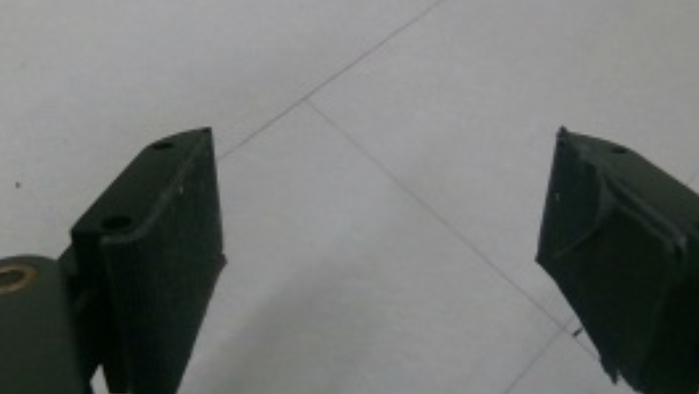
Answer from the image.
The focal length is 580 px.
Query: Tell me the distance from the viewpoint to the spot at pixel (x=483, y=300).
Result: 0.140 m
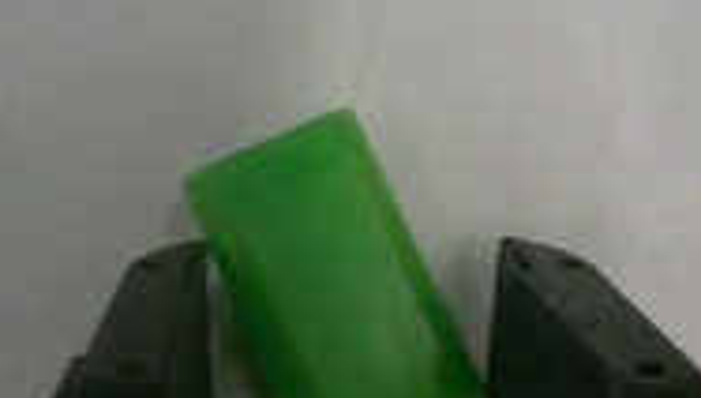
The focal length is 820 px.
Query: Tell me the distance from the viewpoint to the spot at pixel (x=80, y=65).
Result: 0.111 m
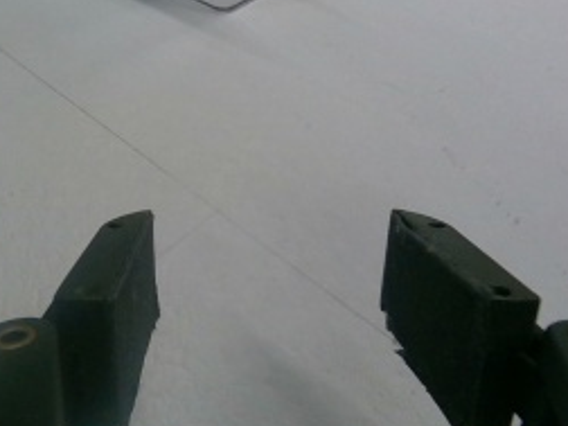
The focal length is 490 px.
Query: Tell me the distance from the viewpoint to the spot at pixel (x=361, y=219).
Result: 0.182 m
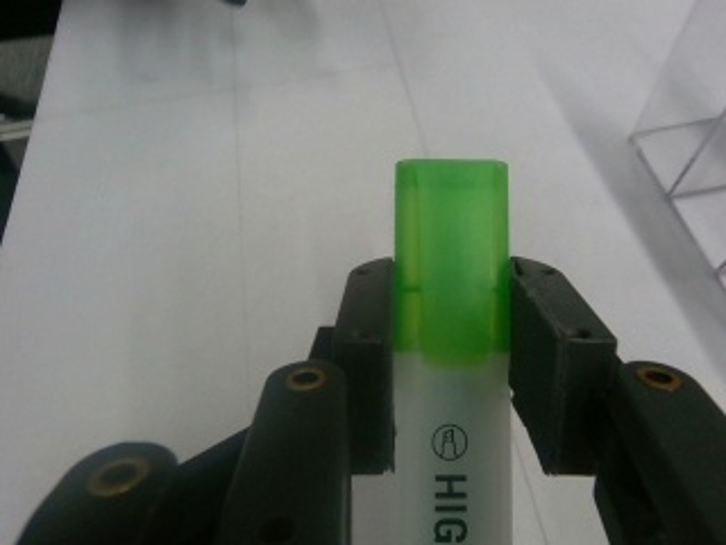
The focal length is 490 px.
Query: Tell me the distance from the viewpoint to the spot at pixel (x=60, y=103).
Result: 0.281 m
